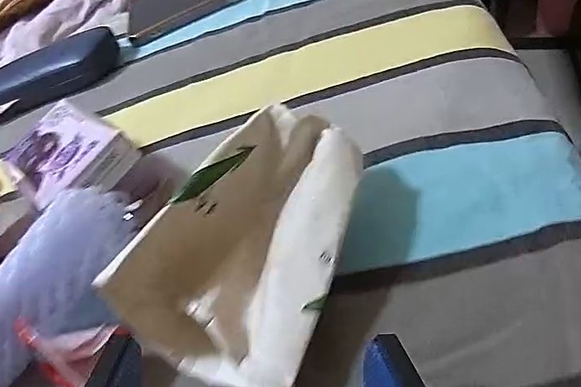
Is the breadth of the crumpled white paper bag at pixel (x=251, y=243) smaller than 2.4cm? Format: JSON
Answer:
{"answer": false}
